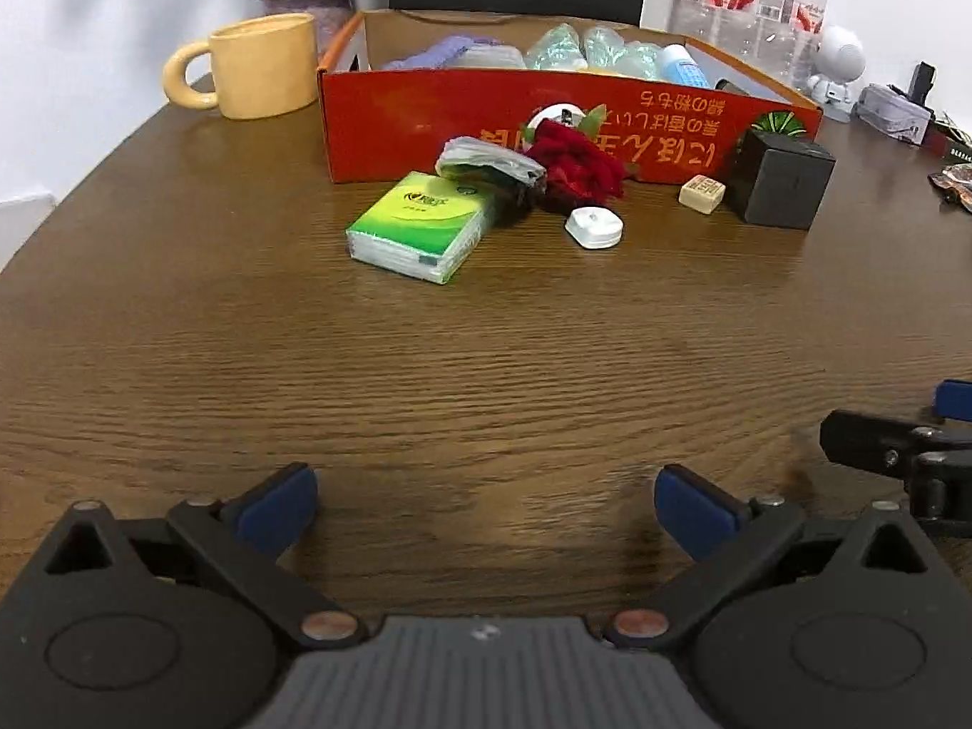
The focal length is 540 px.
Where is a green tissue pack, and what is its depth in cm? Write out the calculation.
Location: (419, 232)
Endpoints: (366, 211), (480, 239)
Size in the image = √((480 - 366)² + (239 - 211)²) = 117 px
Real size ≈ 5.4 cm
Distance = focal length × real size / size in the image = 540 × 5.4 / 117 = 24.9 cm
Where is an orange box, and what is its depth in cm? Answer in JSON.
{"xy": [387, 123], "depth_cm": 27.2}
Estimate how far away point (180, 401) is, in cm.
17.4
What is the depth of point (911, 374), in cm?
20.8
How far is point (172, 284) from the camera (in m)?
0.224
